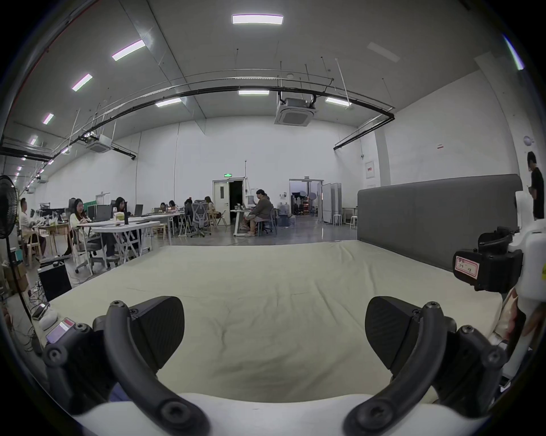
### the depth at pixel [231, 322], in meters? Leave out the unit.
0.43

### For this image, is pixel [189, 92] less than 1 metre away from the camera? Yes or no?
No

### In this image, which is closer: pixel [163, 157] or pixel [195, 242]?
pixel [195, 242]

